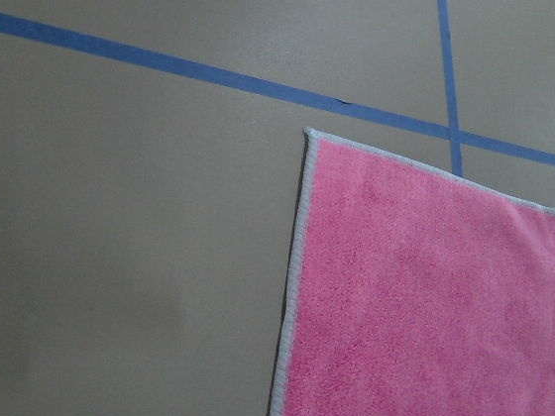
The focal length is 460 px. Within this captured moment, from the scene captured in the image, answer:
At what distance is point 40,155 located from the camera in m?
0.213

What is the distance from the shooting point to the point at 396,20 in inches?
13.32

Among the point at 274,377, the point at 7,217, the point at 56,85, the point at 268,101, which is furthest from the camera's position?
the point at 268,101

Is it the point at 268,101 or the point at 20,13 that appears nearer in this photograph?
the point at 20,13

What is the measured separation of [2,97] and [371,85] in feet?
0.724

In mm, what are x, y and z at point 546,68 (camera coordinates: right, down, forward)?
(237, -123, 412)

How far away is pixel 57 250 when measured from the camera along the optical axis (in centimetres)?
20.9

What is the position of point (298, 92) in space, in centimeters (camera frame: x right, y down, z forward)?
(1.3, -7.2, 28.6)

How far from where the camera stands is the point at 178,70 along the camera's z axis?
25.3 centimetres

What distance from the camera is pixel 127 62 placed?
24.0 cm

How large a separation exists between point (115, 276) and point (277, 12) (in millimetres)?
189

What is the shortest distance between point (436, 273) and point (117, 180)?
0.206 m

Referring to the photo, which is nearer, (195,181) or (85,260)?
(85,260)

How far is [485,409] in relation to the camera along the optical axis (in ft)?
0.978

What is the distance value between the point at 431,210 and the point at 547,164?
5.68 inches

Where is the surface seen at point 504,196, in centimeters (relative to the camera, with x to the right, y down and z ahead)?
(17.0, -0.9, 34.9)

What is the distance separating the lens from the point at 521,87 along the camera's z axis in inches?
15.35

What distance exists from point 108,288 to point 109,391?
0.153 ft

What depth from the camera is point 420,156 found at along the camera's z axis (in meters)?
0.323

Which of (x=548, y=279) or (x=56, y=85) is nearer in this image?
(x=56, y=85)

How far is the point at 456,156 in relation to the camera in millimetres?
338

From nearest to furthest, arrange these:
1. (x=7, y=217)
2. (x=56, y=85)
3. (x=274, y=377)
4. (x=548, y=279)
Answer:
(x=7, y=217) < (x=56, y=85) < (x=274, y=377) < (x=548, y=279)

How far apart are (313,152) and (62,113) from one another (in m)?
0.140
